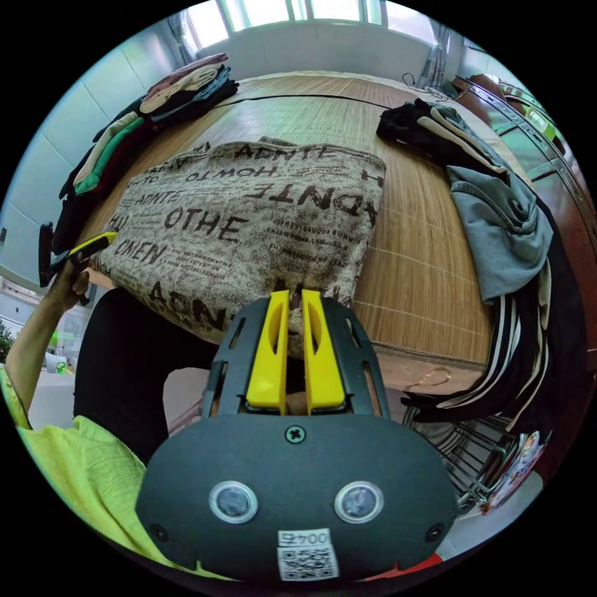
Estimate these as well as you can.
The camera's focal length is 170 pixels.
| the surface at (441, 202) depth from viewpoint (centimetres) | 24 |
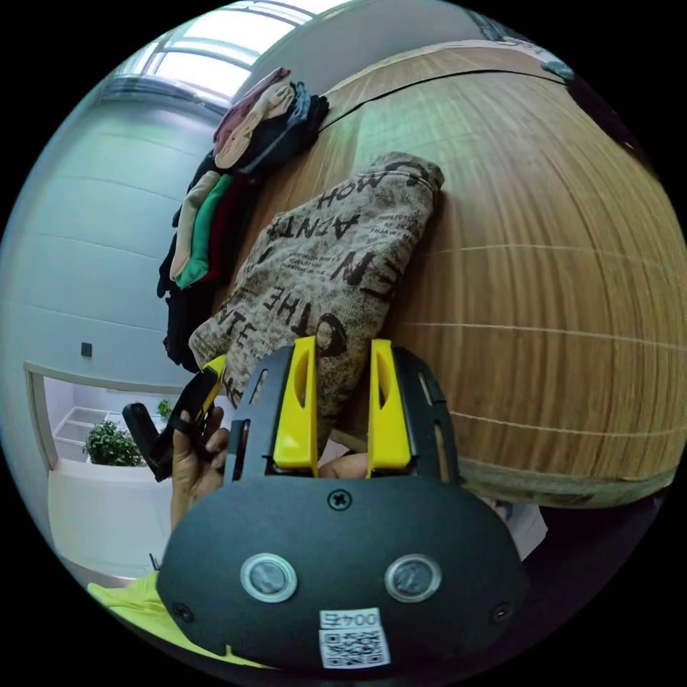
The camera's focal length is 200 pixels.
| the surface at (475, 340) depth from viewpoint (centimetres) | 15 |
